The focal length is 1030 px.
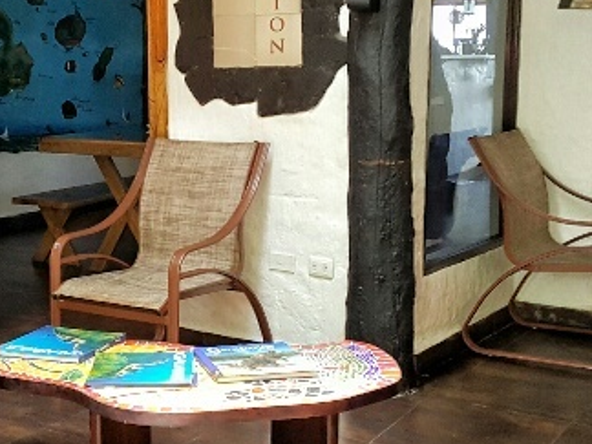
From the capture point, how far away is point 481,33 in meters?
4.78

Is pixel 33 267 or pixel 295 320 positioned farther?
pixel 33 267

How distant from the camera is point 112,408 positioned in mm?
2631

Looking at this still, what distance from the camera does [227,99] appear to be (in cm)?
439

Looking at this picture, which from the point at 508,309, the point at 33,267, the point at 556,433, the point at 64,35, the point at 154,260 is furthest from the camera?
the point at 64,35

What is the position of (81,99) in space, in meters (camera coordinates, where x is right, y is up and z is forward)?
(-1.67, 0.96, 7.91)

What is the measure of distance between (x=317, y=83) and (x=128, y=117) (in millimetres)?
4575

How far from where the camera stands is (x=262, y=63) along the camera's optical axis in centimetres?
426

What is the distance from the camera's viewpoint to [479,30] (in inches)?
187

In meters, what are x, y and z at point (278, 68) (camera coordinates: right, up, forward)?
(-0.07, 0.63, 4.22)

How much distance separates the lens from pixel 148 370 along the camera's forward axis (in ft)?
9.43

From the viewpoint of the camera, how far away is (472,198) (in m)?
4.86

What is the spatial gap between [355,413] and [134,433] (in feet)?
3.40

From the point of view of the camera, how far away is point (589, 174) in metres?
5.00

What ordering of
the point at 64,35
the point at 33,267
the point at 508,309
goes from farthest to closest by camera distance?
1. the point at 64,35
2. the point at 33,267
3. the point at 508,309

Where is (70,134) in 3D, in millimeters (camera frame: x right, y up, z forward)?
(-1753, 682, 7875)

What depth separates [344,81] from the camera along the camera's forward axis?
159 inches

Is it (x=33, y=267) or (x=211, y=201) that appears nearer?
(x=211, y=201)

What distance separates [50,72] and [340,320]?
4.24 meters

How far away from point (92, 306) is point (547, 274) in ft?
7.72

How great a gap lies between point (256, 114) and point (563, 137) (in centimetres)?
158

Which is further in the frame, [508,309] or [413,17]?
[508,309]

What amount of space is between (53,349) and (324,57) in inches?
66.2
